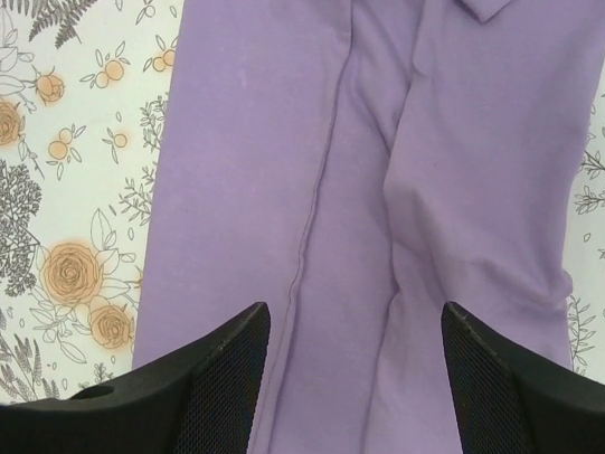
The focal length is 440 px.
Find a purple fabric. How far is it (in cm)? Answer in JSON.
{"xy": [374, 139], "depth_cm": 24.9}
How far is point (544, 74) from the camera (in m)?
0.239
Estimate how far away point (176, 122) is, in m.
0.260
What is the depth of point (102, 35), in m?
0.266
